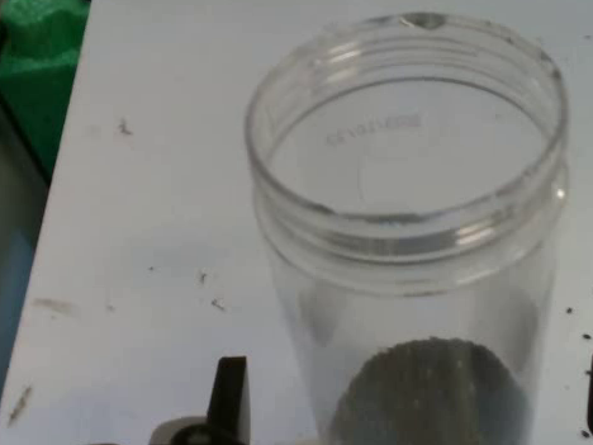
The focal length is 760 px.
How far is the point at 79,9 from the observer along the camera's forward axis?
0.663m

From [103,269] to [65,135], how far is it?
0.386ft

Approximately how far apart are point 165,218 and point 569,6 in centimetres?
26.6

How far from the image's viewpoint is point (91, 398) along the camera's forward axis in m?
0.329

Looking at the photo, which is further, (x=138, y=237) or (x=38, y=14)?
(x=38, y=14)

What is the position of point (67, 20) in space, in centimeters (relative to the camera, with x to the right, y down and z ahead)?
(-19.8, -17.4, 66.7)

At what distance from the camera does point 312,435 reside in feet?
0.990

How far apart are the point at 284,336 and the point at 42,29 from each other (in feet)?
1.486

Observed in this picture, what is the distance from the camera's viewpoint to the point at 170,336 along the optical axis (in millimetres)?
345

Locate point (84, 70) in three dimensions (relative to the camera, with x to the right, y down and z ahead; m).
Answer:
(-0.139, -0.099, 0.502)

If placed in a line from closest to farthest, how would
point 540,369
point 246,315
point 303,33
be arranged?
1. point 540,369
2. point 246,315
3. point 303,33

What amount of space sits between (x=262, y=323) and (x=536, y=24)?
9.79 inches

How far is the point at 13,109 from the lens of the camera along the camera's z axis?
2.335ft

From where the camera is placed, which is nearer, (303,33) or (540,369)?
(540,369)

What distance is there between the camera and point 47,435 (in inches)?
12.60

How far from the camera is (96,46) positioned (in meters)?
0.519

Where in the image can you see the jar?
(412, 259)

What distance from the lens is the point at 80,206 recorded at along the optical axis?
0.414m
